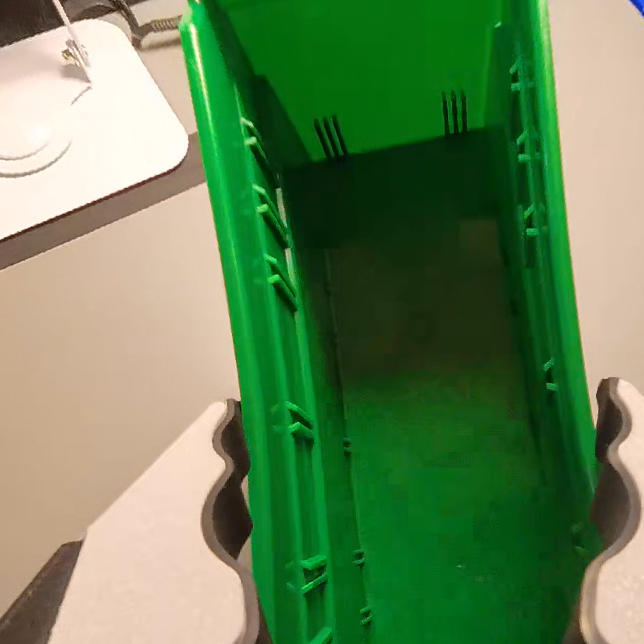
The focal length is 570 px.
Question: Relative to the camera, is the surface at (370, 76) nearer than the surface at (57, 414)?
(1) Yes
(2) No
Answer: 1

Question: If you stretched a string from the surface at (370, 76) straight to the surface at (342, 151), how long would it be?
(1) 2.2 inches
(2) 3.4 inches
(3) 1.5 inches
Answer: 3

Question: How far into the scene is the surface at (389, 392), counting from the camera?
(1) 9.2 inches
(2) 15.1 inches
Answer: 1

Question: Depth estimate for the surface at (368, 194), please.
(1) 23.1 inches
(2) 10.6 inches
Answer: 2

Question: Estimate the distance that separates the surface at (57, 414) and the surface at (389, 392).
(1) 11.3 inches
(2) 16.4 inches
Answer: 1

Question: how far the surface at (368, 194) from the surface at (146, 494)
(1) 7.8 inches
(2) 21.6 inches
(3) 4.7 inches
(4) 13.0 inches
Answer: 1

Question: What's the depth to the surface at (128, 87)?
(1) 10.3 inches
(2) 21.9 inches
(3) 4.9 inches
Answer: 2

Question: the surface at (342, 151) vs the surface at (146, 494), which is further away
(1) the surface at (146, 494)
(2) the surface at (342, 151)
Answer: 2

